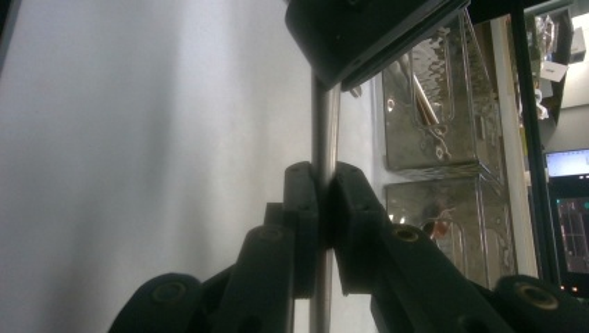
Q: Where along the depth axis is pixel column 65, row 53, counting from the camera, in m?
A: 0.092m
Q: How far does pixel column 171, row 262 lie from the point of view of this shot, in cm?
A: 11.2cm
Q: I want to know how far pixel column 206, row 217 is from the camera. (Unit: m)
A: 0.125m
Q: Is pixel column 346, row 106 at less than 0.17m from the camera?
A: no
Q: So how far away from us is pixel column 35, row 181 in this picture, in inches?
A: 3.3in
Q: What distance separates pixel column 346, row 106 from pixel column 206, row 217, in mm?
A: 151mm
